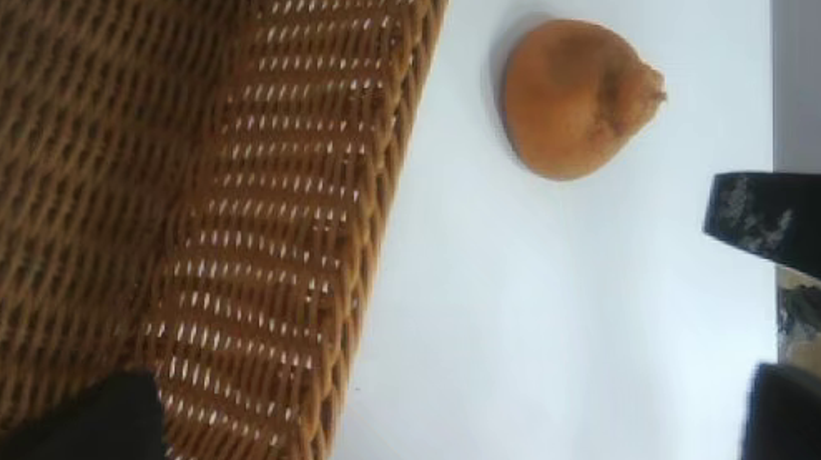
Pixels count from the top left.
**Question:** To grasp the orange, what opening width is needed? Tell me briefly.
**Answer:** Roughly 8 centimetres.

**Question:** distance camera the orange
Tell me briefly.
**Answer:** About 44 centimetres.

